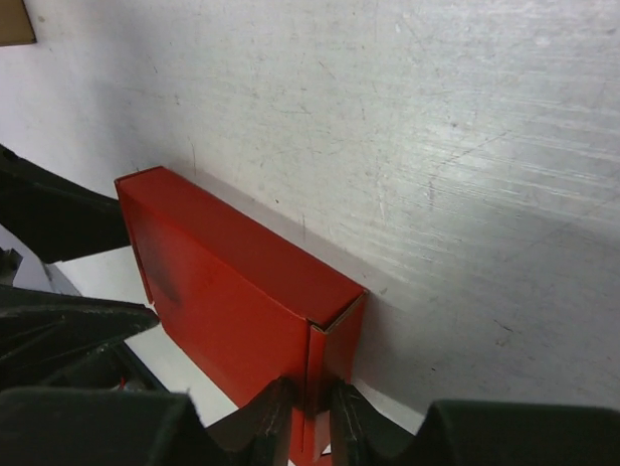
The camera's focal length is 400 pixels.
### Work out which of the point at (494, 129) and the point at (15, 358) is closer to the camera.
point at (494, 129)

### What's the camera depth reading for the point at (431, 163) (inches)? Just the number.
4

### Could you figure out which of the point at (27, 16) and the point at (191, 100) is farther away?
point at (27, 16)

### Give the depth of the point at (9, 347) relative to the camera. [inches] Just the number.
6

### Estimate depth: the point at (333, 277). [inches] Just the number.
5

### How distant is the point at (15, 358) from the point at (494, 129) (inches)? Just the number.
8

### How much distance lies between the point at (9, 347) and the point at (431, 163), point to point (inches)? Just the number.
7

